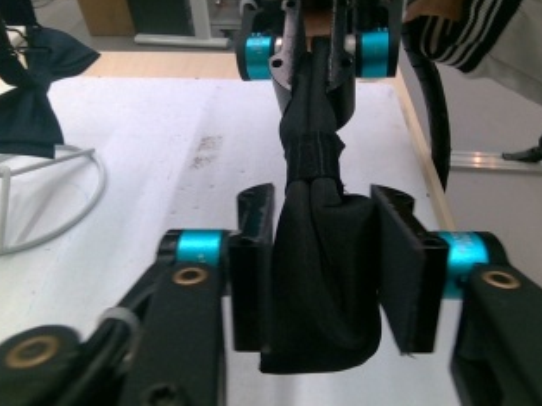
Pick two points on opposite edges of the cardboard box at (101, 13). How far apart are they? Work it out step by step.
Real span ≈ 25.1 cm
Opposite edges: (81, 13), (128, 13)
Apparent span = 128 - 81 = 47 px
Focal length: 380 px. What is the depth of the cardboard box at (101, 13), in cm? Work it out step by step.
Depth = focal length * real span / apparent span = 380 * 25.1 / 47 = 202.9 cm
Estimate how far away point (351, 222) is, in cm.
9.0
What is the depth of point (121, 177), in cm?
34.7
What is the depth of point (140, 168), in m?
0.35
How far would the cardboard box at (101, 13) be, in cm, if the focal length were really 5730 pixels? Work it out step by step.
Depth = focal length * real span / apparent span = 5730 * 25.1 / 47 = 3060.1 cm
